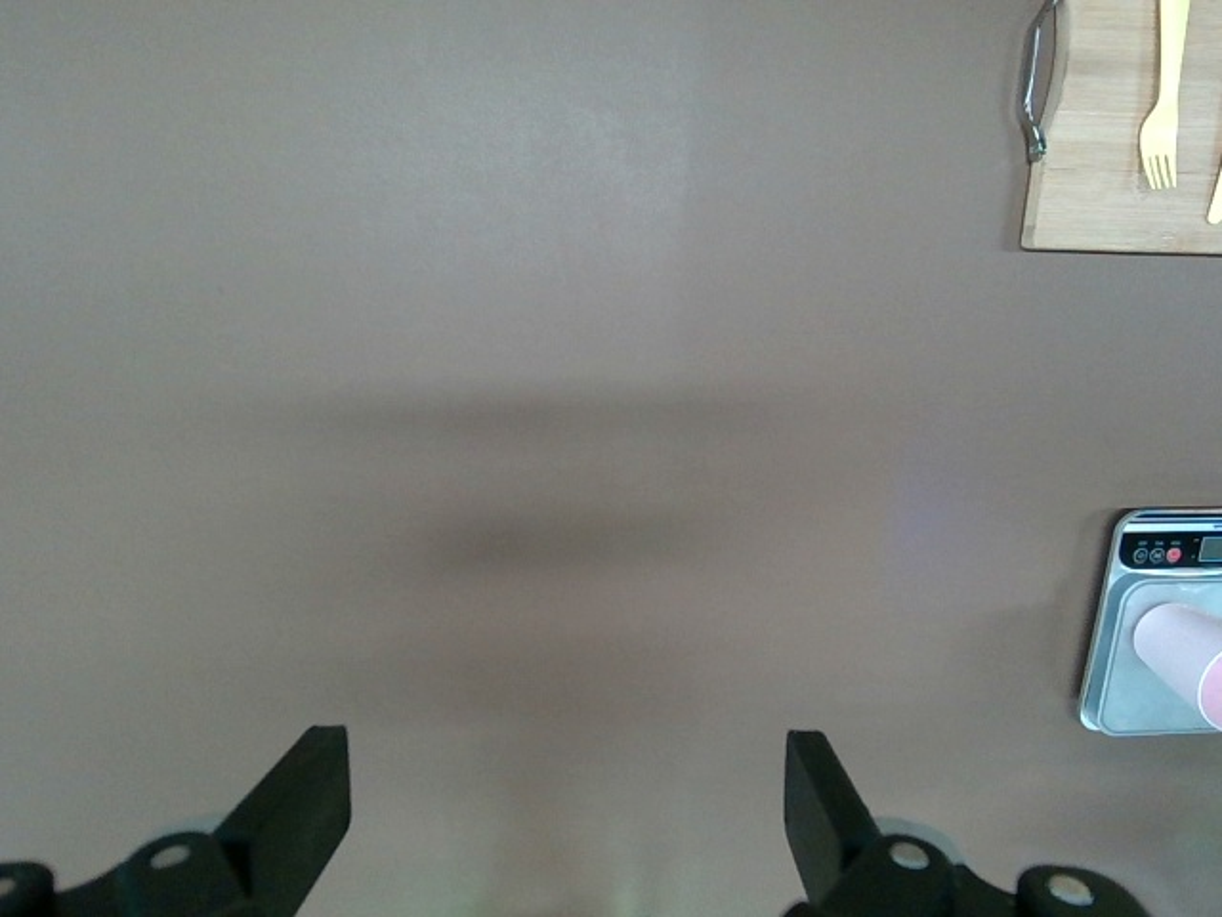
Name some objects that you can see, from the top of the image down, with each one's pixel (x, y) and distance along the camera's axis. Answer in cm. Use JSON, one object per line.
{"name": "wooden fork", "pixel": [1158, 136], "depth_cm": 51.1}
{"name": "wooden tray", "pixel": [1089, 191], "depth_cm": 52.3}
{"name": "silver kitchen scale", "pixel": [1165, 556], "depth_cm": 59.7}
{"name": "pink paper cup", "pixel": [1180, 644], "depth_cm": 55.1}

